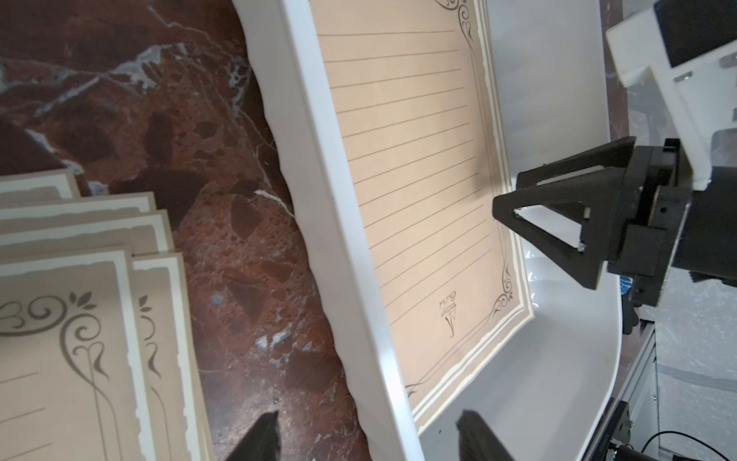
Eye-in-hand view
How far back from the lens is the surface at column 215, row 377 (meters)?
About 0.146 m.
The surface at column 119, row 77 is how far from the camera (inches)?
About 4.9 in.
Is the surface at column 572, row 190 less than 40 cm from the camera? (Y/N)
Y.
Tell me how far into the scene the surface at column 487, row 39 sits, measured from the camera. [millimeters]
About 264 mm.
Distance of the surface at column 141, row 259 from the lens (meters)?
About 0.125 m.
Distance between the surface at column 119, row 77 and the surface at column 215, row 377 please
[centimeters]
About 11.9 cm.
